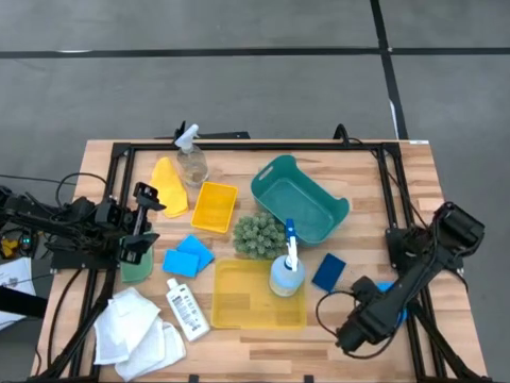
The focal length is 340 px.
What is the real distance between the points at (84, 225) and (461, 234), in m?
0.78
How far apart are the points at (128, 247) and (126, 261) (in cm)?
3.1
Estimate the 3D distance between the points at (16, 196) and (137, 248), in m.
0.30
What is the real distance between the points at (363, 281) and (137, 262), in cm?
54.9
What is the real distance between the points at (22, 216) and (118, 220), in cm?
23.0
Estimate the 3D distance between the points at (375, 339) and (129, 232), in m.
0.58
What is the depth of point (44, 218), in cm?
77.8
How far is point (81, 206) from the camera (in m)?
0.73
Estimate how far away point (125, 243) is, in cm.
70.9
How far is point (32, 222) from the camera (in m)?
0.82
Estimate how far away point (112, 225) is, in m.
0.72
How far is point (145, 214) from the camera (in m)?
0.78
